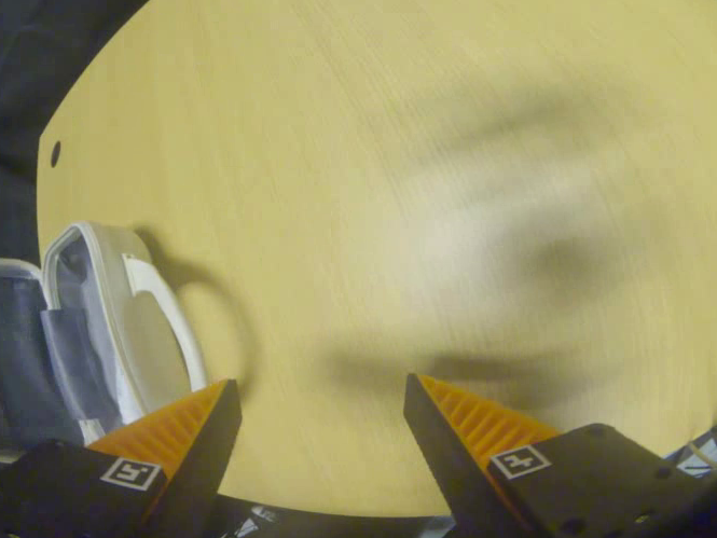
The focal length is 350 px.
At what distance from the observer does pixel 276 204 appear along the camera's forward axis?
22.8 centimetres

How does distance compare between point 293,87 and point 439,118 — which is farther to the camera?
point 293,87

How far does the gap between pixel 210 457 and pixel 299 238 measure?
163mm

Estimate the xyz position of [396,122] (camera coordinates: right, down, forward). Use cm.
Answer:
(2.6, -10.2, 19.3)

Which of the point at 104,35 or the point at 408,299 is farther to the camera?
the point at 104,35

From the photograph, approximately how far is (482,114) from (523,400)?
0.638 feet

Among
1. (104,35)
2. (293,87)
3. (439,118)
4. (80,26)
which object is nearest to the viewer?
(439,118)

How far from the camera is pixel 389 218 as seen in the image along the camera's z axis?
0.201m

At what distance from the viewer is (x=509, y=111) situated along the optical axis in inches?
6.60

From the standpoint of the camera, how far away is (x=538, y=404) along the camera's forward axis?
174mm

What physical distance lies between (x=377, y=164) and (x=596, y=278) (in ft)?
0.502

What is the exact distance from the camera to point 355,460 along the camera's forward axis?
8.73 inches

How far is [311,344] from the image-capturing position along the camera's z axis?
227mm

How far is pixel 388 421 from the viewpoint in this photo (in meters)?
0.211

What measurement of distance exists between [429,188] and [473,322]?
0.092 metres

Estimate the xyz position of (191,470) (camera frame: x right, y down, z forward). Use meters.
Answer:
(-0.047, 0.072, 0.077)

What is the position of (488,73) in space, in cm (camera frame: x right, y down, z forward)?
(8.6, -13.2, 16.7)

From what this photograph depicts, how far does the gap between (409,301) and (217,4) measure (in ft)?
1.239

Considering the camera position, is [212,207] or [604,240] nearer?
[604,240]

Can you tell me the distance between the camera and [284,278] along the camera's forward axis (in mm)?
231

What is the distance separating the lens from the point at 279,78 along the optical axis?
0.713 ft

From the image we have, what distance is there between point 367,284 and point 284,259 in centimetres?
6.2

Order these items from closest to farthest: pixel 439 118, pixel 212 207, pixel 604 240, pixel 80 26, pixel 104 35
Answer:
pixel 604 240 → pixel 439 118 → pixel 212 207 → pixel 80 26 → pixel 104 35
